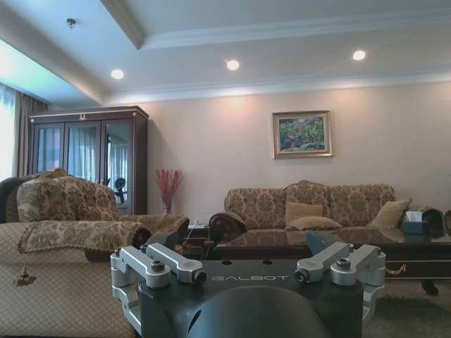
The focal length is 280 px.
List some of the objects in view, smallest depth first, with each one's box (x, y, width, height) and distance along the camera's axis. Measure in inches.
1. brown floral sofa: [0, 173, 189, 165]; 57.1 in
2. blue tissue box: [401, 221, 28, 13]; 75.6 in
3. beige cushion: [285, 216, 57, 15]; 111.3 in
4. beige cushion: [369, 199, 43, 30]; 114.8 in
5. beige cushion: [285, 201, 38, 24]; 130.9 in
6. brown floral sofa: [209, 181, 195, 65]; 134.9 in
7. dark wooden cabinet: [28, 106, 121, 108]; 145.6 in
8. glass vase: [163, 201, 9, 14]; 146.6 in
9. framed painting: [273, 111, 60, 48]; 150.8 in
10. grey curtain: [13, 92, 35, 85]; 152.4 in

